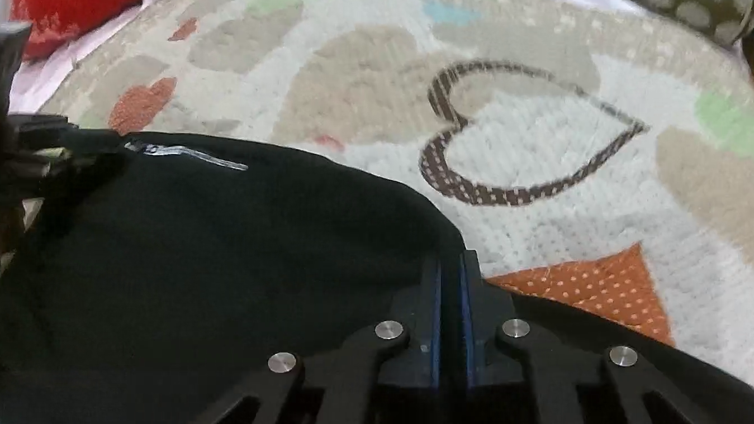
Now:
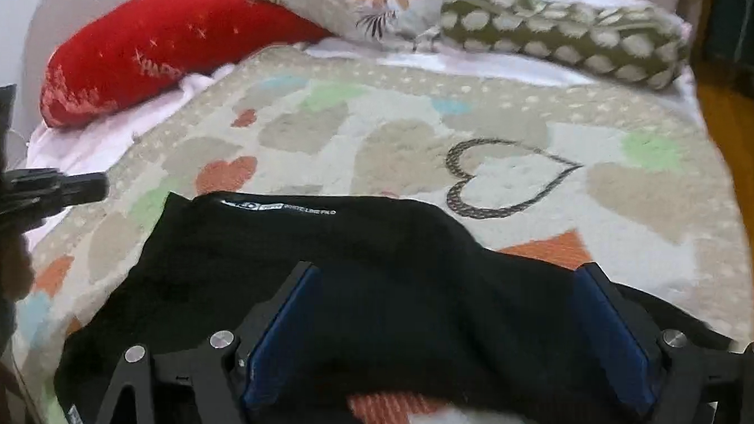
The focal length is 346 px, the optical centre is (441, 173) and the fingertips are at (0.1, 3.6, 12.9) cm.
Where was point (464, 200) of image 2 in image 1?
[451, 164]
